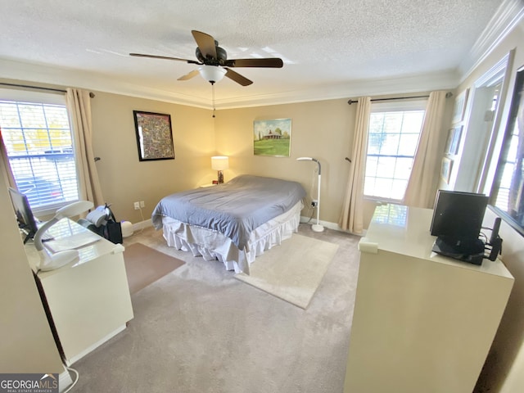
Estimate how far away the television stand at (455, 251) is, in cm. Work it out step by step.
Endpoints: (434, 241), (484, 254)
Real span ≈ 21.5 cm
Span in pixels = √((484 − 434)² + (254 − 241)²) = 52 px
Focal length ≈ 210 px
Distance from the camera = focal length × real span / span in pixels = 210 × 21.5 / 52 = 86.8 cm
